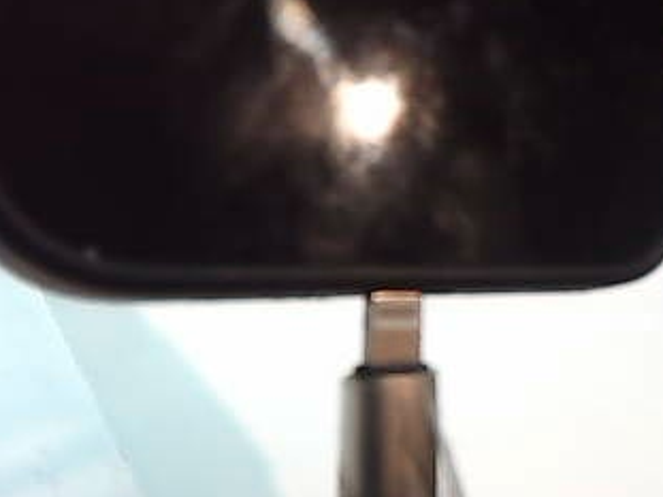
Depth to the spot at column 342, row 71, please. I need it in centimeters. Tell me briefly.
The spot at column 342, row 71 sits about 9.4 cm away.
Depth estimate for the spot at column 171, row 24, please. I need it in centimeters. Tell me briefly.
About 8.7 cm.
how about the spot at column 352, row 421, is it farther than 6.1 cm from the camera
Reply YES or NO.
YES
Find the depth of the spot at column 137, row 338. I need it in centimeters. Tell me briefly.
It's 39.6 cm away.
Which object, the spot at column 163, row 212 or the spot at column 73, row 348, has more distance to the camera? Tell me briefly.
Probably the spot at column 73, row 348.
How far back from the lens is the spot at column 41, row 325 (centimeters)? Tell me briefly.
It's roughly 34.5 cm from the lens.
